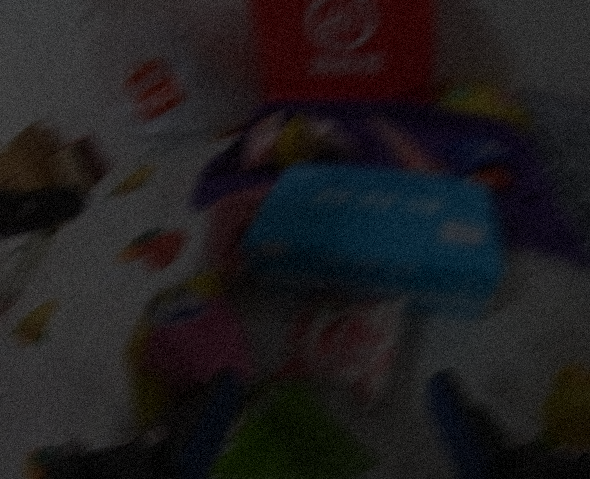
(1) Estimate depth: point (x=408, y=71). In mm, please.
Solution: 344
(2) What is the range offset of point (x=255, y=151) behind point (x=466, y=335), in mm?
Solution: 141
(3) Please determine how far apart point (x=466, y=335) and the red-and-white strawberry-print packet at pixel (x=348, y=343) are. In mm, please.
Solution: 81
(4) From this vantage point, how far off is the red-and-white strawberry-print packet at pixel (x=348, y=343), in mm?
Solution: 174
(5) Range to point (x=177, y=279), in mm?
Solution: 262
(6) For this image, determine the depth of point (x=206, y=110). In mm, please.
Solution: 429
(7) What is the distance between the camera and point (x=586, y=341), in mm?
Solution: 147
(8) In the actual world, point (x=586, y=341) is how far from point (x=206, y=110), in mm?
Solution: 511
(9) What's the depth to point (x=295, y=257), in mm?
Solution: 189
